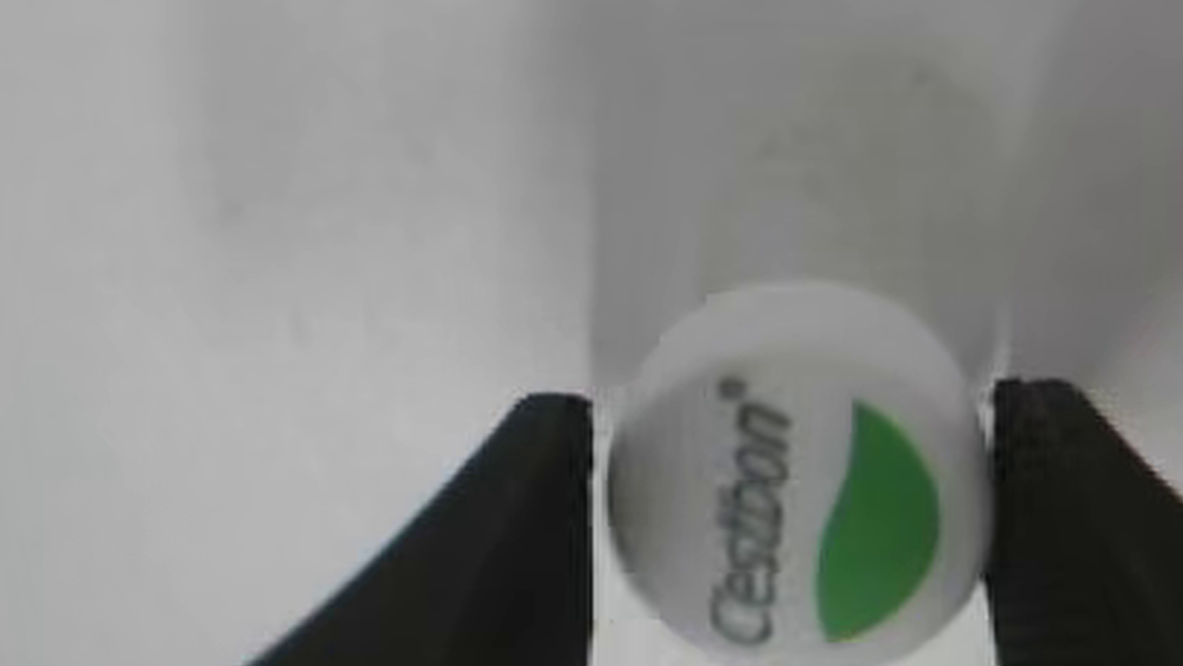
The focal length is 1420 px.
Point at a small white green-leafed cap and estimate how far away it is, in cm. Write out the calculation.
Pixel: (794, 519)
Edge pixels: (606, 479), (989, 479)
Size in pixels = 989 - 606 = 383 px
Physical size ≈ 3.0 cm
Depth = focal length · physical size / size in pixels = 1420 · 3.0 / 383 = 11.1 cm
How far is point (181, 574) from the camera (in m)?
0.140
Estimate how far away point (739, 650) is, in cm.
11.1
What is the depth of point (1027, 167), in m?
0.117
